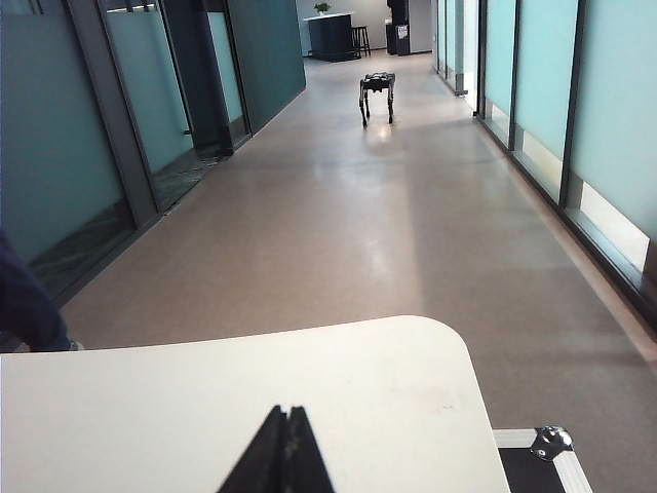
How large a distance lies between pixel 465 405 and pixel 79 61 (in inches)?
105.44

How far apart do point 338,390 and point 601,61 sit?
2.051 metres

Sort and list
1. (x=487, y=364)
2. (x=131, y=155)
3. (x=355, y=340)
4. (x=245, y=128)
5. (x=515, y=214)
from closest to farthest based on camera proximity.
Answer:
(x=355, y=340) < (x=487, y=364) < (x=515, y=214) < (x=131, y=155) < (x=245, y=128)

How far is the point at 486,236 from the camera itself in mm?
2235

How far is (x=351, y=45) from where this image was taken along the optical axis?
24.596 feet

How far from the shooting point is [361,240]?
2353 mm

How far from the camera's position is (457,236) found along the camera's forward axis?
7.445ft

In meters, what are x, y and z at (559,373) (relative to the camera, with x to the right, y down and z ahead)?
(0.666, 0.379, 1.386)

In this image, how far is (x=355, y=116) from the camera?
511.8cm

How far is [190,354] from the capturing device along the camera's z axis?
1.343 feet

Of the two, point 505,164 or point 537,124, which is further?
point 505,164

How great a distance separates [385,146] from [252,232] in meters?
1.730

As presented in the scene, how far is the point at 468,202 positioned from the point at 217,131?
98.14 inches

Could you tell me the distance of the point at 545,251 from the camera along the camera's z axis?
2049 mm

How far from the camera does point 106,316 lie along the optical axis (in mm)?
1960

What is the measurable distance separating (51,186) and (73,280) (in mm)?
446

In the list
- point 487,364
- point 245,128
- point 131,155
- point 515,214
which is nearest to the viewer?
point 487,364

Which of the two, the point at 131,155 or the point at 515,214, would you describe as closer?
the point at 515,214

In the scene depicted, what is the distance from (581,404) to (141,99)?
2.927 metres

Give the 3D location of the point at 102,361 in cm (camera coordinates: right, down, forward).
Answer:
(-20.5, 10.2, 41.3)

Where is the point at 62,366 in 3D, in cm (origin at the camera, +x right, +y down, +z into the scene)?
(-23.9, 10.7, 41.2)

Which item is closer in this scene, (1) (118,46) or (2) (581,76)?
(2) (581,76)

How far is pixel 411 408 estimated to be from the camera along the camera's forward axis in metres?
0.329
